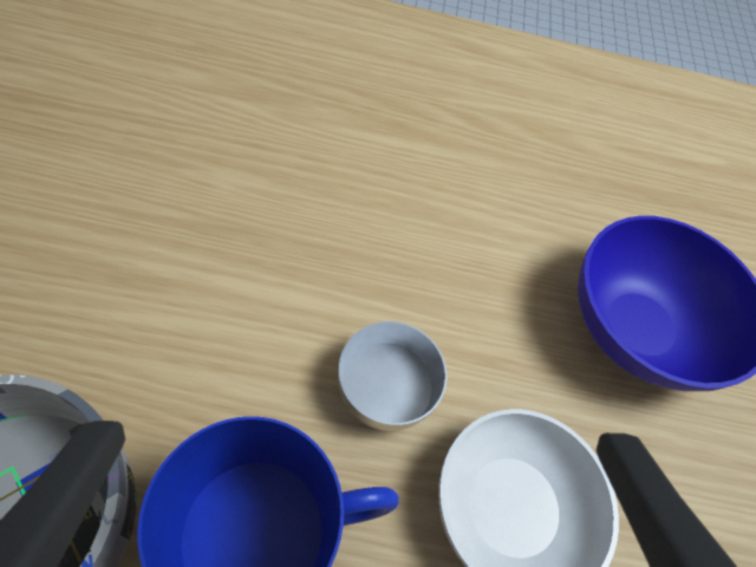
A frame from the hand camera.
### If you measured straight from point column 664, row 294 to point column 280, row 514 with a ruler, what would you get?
about 308 millimetres

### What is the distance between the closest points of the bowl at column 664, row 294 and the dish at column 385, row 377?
about 98 millimetres

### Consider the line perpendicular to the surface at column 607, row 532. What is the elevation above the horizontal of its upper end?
about 10°

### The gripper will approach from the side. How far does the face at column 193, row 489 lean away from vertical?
about 8°

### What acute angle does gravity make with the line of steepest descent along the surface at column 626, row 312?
about 90°

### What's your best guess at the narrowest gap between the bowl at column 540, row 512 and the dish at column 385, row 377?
about 20 millimetres

